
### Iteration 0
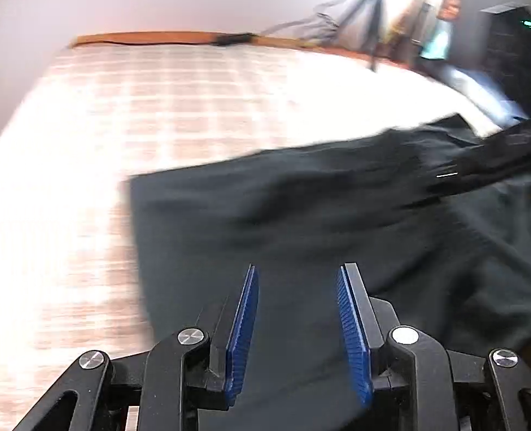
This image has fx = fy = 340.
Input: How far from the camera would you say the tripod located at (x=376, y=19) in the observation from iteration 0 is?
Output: I'd say 51.7cm.
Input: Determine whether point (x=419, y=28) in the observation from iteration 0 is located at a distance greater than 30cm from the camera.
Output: Yes.

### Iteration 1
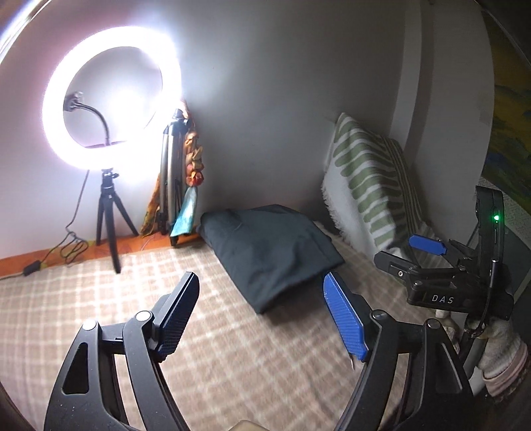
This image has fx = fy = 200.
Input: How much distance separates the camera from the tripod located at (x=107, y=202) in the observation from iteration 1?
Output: About 31.0cm.
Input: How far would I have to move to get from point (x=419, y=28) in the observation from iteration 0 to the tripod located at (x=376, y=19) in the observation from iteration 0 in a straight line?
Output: roughly 12.9cm
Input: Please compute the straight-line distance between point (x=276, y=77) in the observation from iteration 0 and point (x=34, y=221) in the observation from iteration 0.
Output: 34.3cm
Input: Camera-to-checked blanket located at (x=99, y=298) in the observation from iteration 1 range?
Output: 25.6cm from the camera.
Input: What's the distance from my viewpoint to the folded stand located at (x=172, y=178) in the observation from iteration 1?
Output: 38.8cm from the camera.
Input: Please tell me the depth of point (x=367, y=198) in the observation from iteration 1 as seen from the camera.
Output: I'd say 56.3cm.
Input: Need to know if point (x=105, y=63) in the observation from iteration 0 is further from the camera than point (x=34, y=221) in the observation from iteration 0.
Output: Yes.
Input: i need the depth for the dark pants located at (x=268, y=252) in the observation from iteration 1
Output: It's 39.2cm away.
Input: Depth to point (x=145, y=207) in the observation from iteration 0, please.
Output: Maybe 21.9cm.
